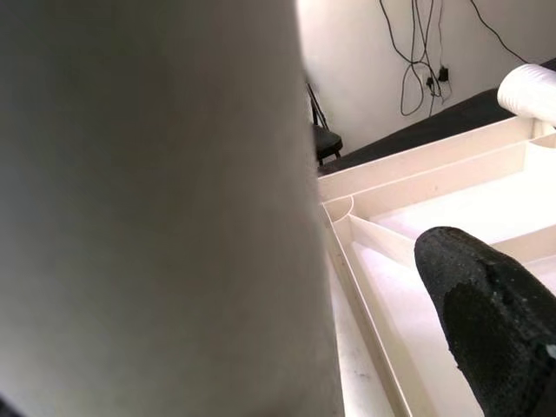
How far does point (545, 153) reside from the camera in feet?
1.045

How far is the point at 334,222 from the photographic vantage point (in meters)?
0.324

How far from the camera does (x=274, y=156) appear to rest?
0.198 feet

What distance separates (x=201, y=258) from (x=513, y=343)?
0.181ft

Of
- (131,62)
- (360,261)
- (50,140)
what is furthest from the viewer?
(360,261)

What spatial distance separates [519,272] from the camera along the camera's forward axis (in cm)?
6.9

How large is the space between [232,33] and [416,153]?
325mm

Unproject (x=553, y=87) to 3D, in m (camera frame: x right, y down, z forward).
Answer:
(0.257, -0.110, 0.327)

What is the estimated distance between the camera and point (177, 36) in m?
0.071

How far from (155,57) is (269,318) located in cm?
5.6

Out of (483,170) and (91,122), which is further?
(483,170)

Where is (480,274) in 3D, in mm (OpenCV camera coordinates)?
(41, 14, 71)

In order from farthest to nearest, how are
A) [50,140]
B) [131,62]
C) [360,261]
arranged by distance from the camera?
[360,261], [131,62], [50,140]

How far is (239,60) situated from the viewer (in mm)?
76

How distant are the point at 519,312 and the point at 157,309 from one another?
0.204ft

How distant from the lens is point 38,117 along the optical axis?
0.048 metres

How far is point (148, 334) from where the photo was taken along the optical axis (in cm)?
5.7

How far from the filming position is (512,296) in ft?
0.210

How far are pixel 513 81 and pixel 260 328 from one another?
0.413 m

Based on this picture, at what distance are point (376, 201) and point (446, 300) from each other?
0.858 ft

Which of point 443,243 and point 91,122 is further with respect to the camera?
point 443,243

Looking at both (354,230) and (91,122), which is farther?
(354,230)

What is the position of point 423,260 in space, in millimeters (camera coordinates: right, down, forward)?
(38, 15, 92)
